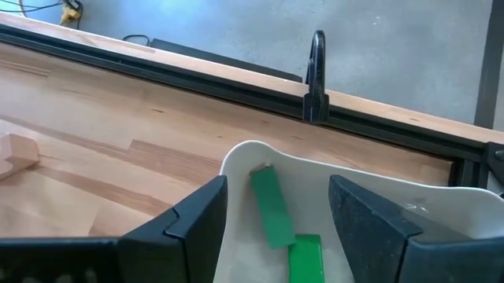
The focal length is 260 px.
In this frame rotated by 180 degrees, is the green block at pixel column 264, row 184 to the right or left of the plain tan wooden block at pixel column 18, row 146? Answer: left
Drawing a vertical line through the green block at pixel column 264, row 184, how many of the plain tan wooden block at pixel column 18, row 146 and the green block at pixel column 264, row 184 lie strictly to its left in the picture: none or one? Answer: one
